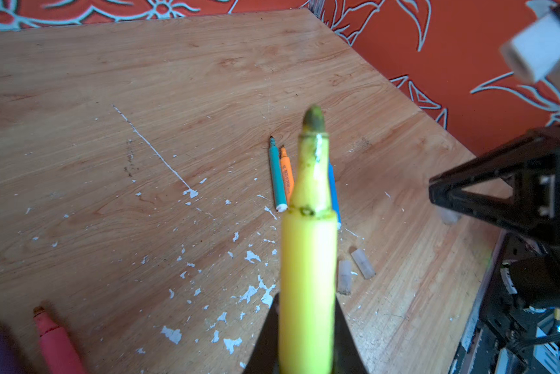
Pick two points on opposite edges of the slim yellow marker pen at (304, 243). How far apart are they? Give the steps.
Real size ≈ 1.4 cm
Endpoints: (281, 243), (336, 245)
Apparent size = √((336 − 281)² + (245 − 243)²) = 55 px
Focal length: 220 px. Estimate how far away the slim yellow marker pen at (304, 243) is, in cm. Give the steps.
Depth = focal length × real size / apparent size = 220 × 1.4 / 55 = 5.6 cm
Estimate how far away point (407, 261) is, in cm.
31.5
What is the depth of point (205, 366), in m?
0.200
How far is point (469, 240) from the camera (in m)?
0.367
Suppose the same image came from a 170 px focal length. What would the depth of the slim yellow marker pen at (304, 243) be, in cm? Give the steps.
Depth = focal length × real size / apparent size = 170 × 1.4 / 55 = 4.3 cm
